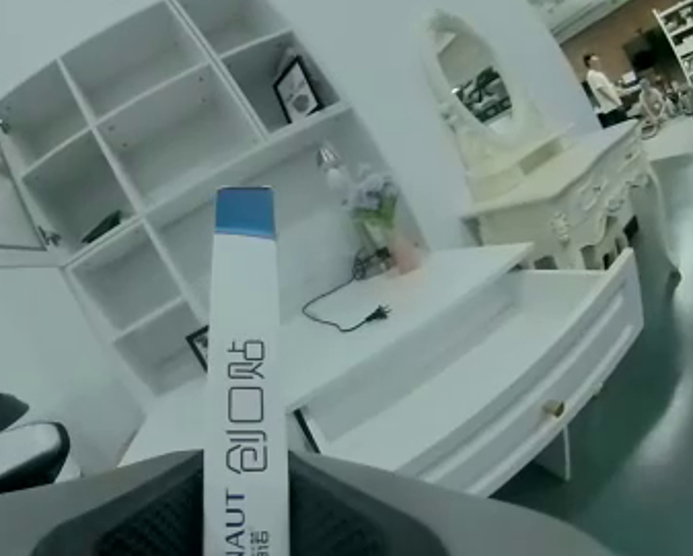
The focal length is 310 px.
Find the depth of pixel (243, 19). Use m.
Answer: The camera is 0.959 meters from pixel (243, 19).
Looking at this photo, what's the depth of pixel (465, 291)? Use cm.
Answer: It's 61.1 centimeters away.
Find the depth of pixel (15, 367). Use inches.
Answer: Approximately 28.1 inches.
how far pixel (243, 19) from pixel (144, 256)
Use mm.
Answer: approx 976 millimeters
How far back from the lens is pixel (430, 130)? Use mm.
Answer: Its depth is about 1284 millimeters.
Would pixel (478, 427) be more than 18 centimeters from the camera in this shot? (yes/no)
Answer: Yes
